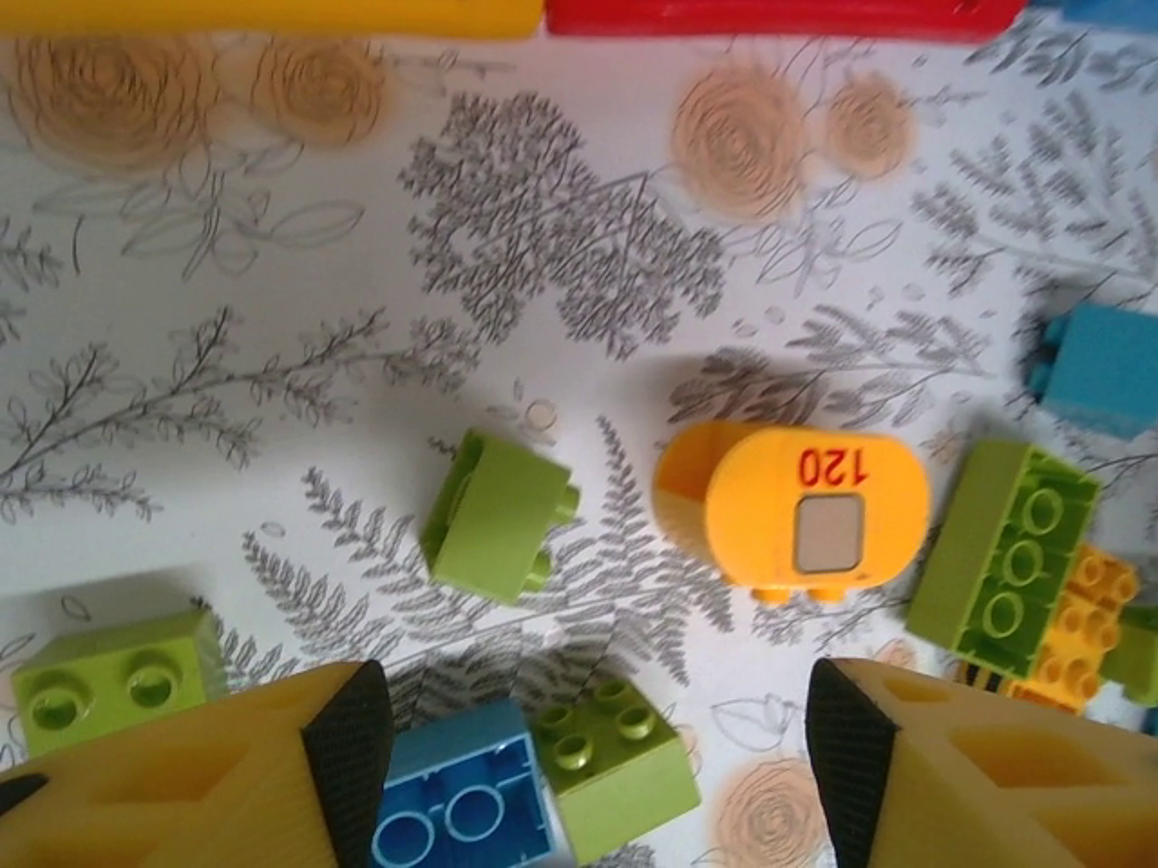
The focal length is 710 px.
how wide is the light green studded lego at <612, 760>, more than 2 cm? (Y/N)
Y
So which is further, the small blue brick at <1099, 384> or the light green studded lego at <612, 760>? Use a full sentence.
Between the small blue brick at <1099, 384> and the light green studded lego at <612, 760>, the one lying at greater depth is the small blue brick.
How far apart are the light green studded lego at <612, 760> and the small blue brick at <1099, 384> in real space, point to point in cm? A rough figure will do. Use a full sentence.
The vector from the light green studded lego at <612, 760> to the small blue brick at <1099, 384> has a length of 18 cm.
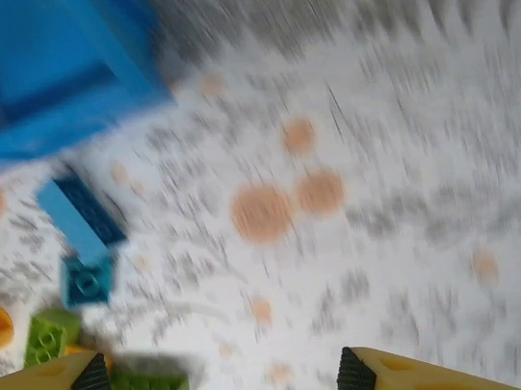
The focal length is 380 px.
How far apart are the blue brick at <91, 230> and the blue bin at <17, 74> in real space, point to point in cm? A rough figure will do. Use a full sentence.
The vector from the blue brick at <91, 230> to the blue bin at <17, 74> has a length of 14 cm.
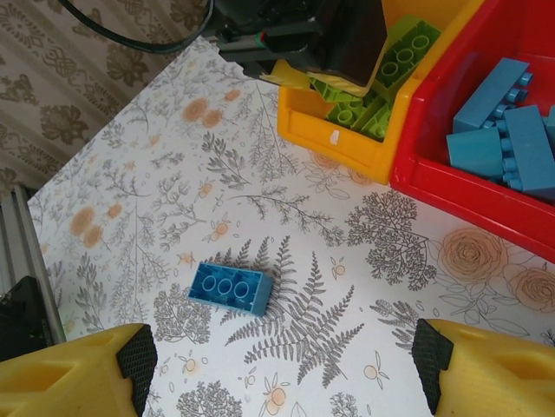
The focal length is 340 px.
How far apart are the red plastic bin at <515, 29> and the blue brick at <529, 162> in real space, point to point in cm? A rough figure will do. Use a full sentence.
The vector from the red plastic bin at <515, 29> to the blue brick at <529, 162> has a length of 12 cm.
